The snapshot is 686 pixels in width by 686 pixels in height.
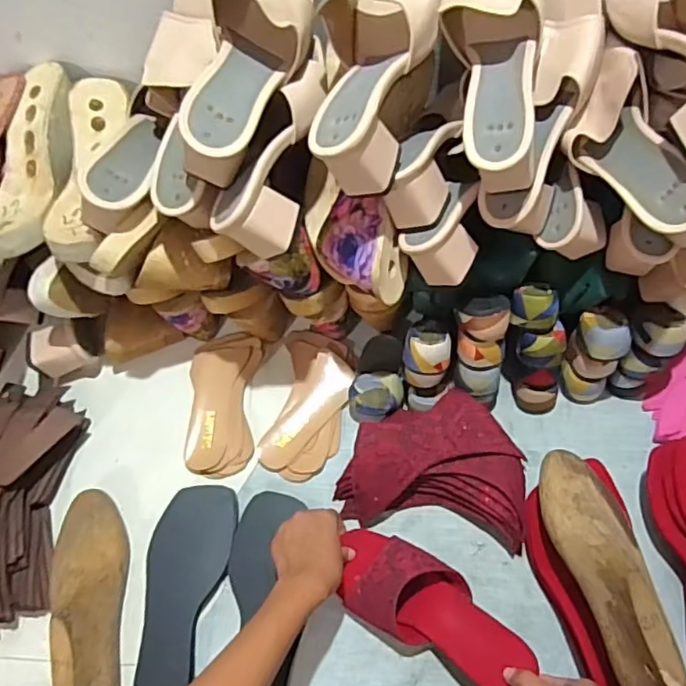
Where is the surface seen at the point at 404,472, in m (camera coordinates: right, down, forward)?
(0.067, 0.140, 0.621)

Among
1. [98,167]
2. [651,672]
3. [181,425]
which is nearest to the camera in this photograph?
[651,672]

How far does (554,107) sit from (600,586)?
16.87 inches

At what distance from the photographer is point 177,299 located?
689 mm

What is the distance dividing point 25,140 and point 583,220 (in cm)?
59.2

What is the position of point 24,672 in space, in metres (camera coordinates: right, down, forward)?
(-0.320, 0.334, 0.604)

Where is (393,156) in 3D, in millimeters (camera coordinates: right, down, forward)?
(44, -154, 506)

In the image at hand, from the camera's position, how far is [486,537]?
24.22 inches

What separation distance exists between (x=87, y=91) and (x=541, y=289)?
1.765 ft

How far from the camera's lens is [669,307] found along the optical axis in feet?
2.026

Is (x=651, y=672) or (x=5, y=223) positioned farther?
(x=5, y=223)

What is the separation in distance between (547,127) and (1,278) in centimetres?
63.3

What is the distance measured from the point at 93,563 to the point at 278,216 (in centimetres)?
39.0

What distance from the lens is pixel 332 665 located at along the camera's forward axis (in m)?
0.574

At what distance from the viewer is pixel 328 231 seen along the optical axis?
59.3 centimetres

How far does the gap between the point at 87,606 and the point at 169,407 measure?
23.3cm

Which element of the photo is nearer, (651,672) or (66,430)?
(651,672)

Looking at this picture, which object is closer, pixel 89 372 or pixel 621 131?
pixel 621 131

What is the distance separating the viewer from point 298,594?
0.470 metres

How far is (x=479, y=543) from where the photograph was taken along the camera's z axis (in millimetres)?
613

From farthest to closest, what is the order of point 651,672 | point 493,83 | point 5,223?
point 5,223, point 493,83, point 651,672

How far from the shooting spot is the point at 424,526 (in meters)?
0.631

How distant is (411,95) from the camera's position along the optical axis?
1.939 ft
